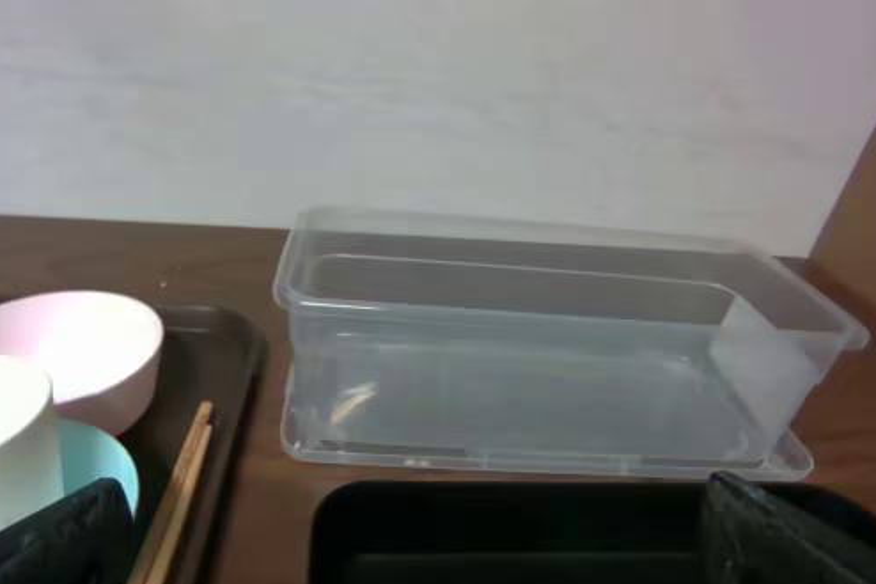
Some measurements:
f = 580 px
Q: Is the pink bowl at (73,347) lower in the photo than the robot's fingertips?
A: no
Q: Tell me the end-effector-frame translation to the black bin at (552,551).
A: right by 73 mm; down by 152 mm; forward by 140 mm
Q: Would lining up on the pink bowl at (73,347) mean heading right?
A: no
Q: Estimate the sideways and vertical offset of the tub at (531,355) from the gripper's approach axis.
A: right by 67 mm; down by 76 mm
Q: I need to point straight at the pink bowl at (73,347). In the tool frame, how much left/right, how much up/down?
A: left by 212 mm; down by 98 mm
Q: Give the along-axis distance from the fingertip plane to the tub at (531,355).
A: approximately 201 mm
